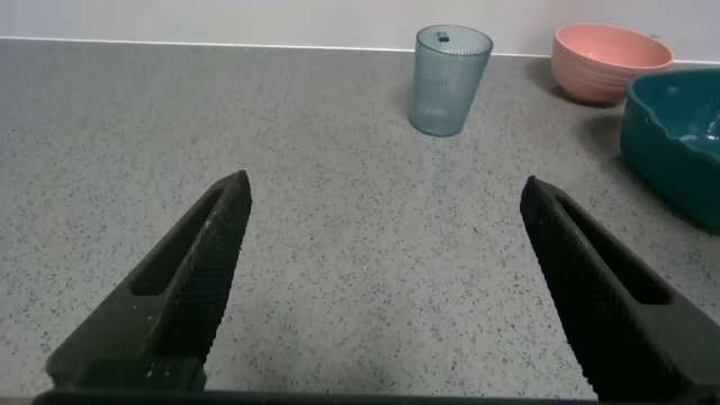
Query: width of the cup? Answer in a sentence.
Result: Measured across, the cup comes to 73mm.
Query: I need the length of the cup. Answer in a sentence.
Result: The object referred to as the cup is roughly 138mm long.
